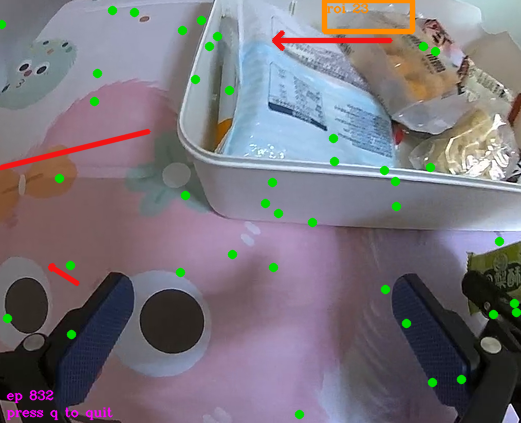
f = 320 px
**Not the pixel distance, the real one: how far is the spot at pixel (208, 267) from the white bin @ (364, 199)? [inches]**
About 4.1 in

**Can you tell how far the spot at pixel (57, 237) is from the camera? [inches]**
About 7.7 in

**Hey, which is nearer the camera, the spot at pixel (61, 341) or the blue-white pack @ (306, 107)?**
The spot at pixel (61, 341)

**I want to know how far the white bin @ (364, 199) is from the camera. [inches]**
About 6.4 in

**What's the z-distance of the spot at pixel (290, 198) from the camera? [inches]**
About 6.6 in

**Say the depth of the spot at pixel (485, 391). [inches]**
About 2.0 in

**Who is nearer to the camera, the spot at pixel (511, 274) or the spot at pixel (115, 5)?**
The spot at pixel (511, 274)

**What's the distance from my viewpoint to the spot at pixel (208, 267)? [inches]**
About 7.8 in

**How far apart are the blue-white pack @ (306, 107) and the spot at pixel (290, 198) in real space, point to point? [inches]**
About 2.0 in

